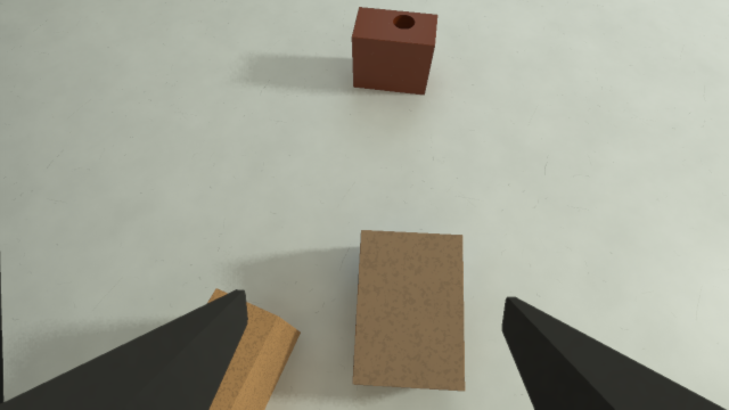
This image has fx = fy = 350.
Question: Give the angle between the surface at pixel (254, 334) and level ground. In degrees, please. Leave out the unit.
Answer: 0

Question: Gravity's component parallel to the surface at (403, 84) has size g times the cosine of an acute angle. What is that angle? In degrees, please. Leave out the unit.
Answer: 0

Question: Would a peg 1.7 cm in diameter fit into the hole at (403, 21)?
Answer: Yes.

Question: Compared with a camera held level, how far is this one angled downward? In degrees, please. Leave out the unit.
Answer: 64

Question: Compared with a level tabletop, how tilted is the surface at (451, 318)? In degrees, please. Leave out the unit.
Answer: 12

